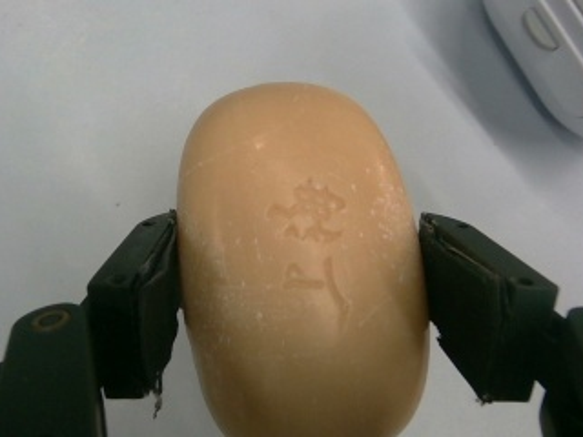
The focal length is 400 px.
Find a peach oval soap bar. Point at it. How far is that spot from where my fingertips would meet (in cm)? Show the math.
Where the fingertips would meet: at (298, 241), depth ≈ 11.2 cm
Peach oval soap bar: at (303, 295), depth ≈ 7.5 cm
Ahead = object depth − fingertip depth = 7.5 − 11.2 = -3.7 cm
Right of the fingertips ≈ -0.2 cm
Down from the fingertips ≈ 0.8 cm
Straight-line distance = √(ahead² + right² + down²) = √((-3.7)² + (-0.2)² + 0.8²) = 3.8 cm
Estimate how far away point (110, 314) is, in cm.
6.8
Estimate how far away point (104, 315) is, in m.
0.07
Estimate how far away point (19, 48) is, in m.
0.18
